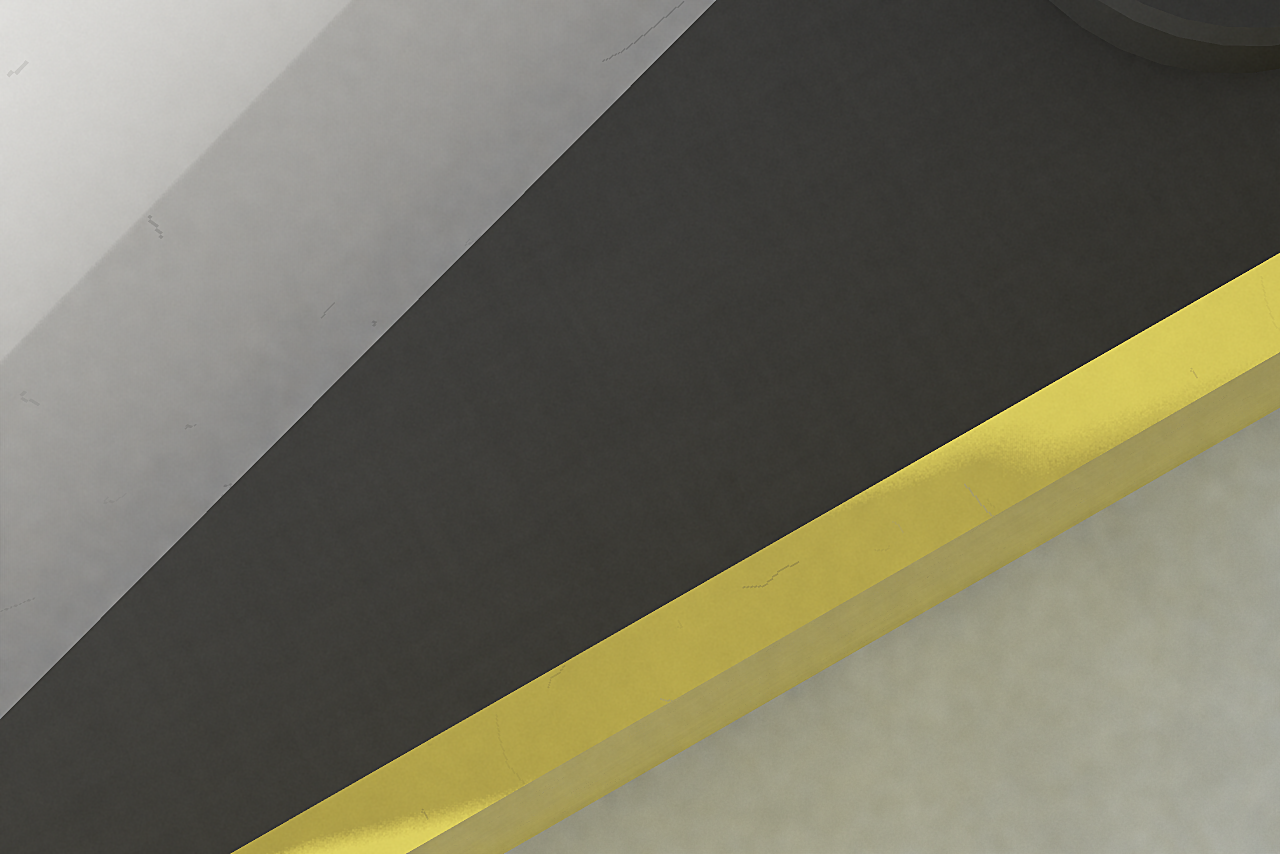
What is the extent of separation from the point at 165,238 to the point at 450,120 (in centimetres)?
2.8

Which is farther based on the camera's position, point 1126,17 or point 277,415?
point 1126,17

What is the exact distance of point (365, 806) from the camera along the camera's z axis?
57.3 cm

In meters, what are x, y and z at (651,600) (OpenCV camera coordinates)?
(0.003, 0.049, 0.697)

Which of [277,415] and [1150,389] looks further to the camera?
[1150,389]

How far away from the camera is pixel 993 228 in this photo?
0.71m

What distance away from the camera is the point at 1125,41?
701 mm

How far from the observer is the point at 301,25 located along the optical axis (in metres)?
0.21

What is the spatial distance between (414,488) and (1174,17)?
247mm

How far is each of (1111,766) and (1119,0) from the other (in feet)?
2.27

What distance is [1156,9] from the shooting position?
26.72 inches

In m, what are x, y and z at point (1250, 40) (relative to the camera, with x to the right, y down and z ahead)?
(0.167, -0.105, 0.679)

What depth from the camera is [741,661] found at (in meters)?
0.58

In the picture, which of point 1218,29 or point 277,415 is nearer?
point 277,415

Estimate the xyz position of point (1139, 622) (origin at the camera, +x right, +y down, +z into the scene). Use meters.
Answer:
(0.262, 0.103, 1.306)

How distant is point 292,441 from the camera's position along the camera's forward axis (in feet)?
2.32

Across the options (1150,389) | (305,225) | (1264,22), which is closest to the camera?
(305,225)

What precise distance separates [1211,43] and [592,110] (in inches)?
18.70

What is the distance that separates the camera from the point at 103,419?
227mm

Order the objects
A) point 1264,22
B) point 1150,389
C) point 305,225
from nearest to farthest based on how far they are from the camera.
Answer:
point 305,225 → point 1150,389 → point 1264,22

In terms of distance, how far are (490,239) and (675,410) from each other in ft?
0.24

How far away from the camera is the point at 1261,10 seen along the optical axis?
0.68 m

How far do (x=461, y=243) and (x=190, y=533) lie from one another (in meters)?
0.48
